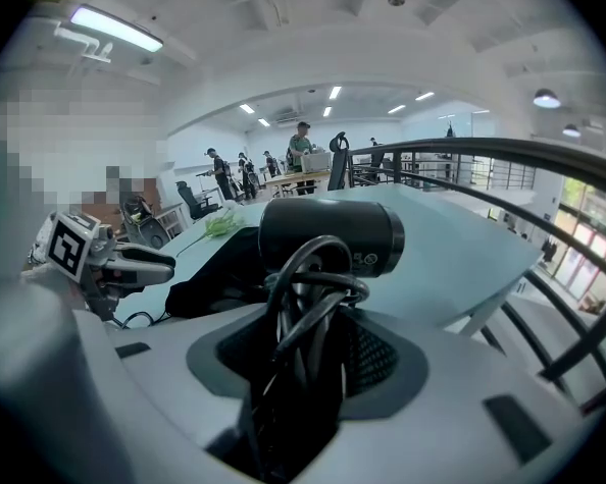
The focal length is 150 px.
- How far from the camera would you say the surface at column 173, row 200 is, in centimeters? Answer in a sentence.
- The camera sees the surface at column 173, row 200 at a depth of 255 centimeters.
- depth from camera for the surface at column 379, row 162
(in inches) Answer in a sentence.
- The distance between the lens and the surface at column 379, row 162 is 101 inches.
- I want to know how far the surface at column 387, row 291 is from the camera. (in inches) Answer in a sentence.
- The estimated depth of the surface at column 387, row 291 from the camera is 8 inches.
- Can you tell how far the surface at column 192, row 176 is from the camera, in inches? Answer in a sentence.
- The camera is separated from the surface at column 192, row 176 by 127 inches.
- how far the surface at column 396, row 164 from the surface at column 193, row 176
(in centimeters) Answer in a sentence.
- The Euclidean distance from the surface at column 396, row 164 to the surface at column 193, row 176 measures 434 centimeters.
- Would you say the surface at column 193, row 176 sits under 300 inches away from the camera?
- Yes.
